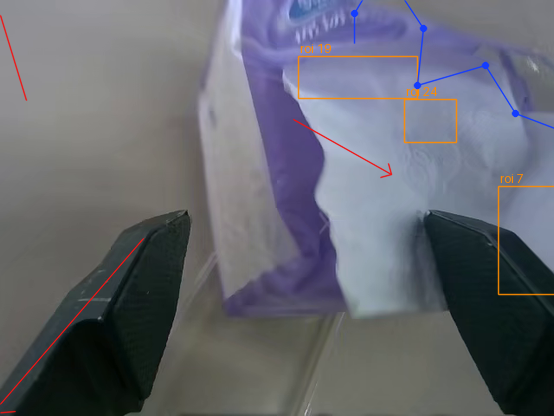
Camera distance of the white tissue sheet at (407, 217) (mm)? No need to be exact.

99

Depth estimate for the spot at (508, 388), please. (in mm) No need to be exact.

66

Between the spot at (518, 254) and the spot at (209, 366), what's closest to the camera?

spot at (518, 254)

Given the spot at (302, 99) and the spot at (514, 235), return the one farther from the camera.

spot at (302, 99)

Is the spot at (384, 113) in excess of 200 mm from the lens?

no

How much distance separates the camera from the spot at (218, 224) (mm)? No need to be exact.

130

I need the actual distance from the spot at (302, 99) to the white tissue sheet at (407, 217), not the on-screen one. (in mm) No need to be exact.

47

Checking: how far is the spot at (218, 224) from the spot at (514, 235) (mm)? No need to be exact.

93

